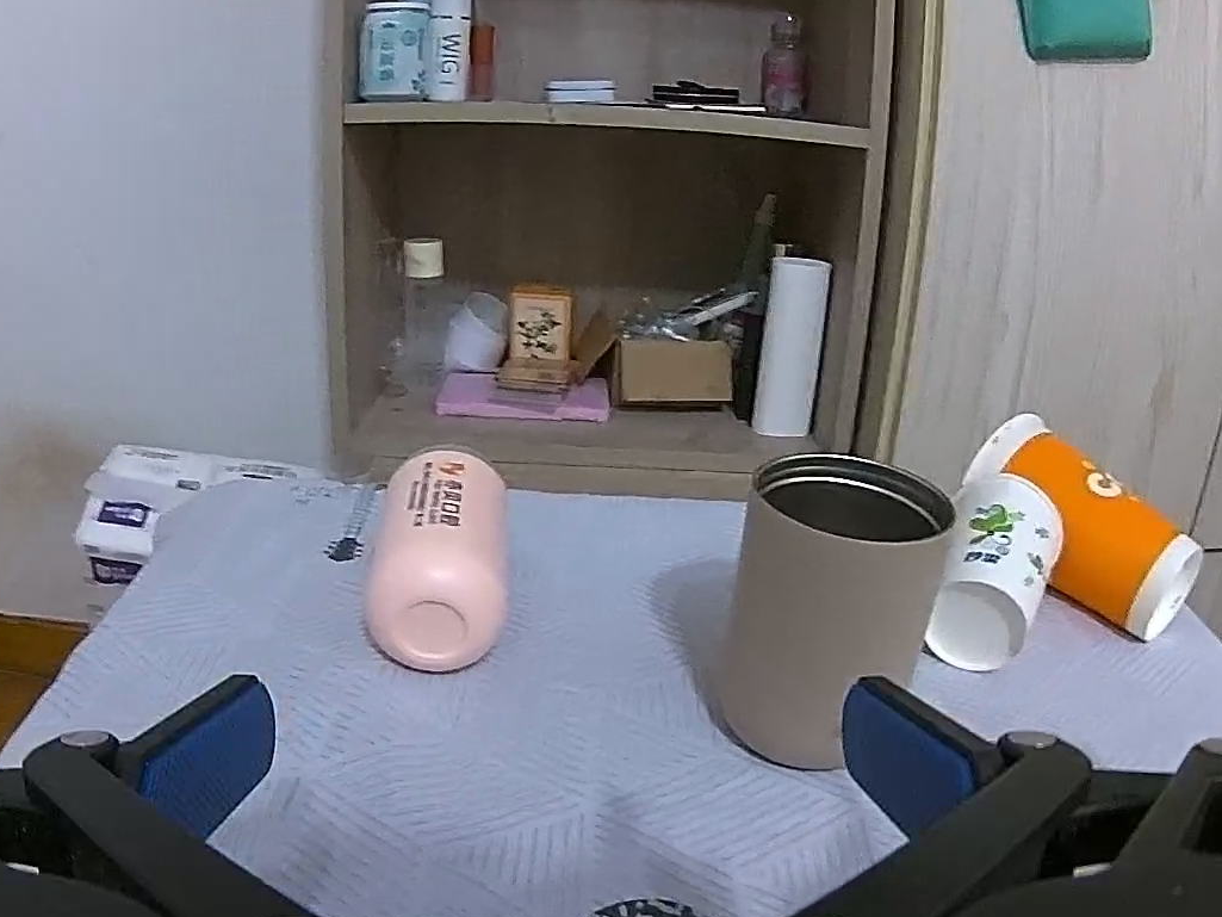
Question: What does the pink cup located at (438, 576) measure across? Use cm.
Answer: 5.8 centimetres

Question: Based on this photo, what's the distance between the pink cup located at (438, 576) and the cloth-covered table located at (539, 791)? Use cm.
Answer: 9.3 centimetres

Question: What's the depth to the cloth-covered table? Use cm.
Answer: 30.4 centimetres

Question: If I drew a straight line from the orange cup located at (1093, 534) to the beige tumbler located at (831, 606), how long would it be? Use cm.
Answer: 22.5 centimetres

